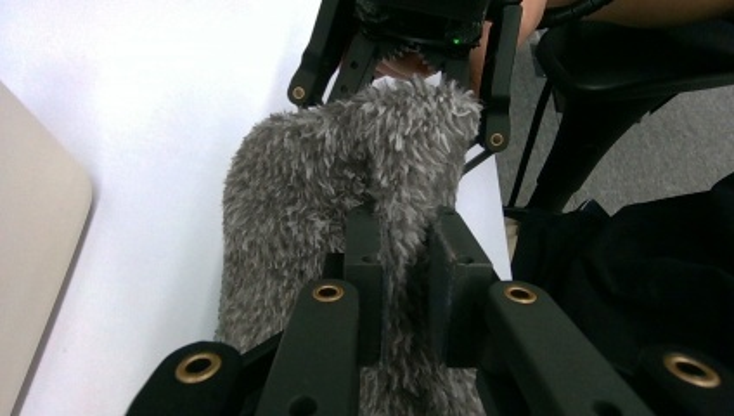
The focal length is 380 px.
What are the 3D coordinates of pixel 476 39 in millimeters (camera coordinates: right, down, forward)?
(43, -67, 147)

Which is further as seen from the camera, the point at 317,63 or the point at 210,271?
the point at 210,271

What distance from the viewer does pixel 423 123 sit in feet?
0.31

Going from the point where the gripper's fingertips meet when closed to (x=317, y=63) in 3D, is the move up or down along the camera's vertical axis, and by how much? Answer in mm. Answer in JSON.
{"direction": "up", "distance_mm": 69}

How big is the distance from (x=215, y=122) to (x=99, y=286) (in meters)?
0.15

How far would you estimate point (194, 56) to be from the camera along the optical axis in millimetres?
339

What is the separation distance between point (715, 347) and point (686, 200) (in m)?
0.21

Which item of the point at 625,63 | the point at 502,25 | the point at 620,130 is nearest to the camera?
the point at 502,25

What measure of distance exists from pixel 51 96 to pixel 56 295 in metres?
0.18

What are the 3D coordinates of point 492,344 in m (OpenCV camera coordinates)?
(0.024, 0.026, 0.071)

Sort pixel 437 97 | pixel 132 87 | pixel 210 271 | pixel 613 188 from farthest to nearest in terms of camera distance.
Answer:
pixel 613 188 > pixel 132 87 > pixel 210 271 > pixel 437 97

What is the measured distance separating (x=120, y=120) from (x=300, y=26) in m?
0.18

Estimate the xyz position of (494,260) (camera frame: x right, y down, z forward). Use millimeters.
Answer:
(93, 38, 275)

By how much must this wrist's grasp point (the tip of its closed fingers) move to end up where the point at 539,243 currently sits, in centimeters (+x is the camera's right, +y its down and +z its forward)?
(17.6, 3.0, 29.0)

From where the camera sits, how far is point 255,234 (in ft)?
0.35

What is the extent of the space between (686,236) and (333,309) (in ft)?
1.41

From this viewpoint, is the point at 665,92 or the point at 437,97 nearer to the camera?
the point at 437,97

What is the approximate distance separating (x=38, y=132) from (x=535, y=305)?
0.879 ft

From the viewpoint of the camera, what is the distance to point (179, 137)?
299 millimetres

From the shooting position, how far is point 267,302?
0.345 feet

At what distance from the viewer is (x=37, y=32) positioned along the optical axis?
0.34 m

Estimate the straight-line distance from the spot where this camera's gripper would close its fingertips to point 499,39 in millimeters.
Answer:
91

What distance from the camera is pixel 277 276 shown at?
103mm

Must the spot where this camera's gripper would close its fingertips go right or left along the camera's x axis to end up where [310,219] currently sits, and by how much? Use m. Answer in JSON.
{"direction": "left", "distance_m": 0.025}

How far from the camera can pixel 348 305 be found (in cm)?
6.7

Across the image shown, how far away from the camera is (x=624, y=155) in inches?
48.23
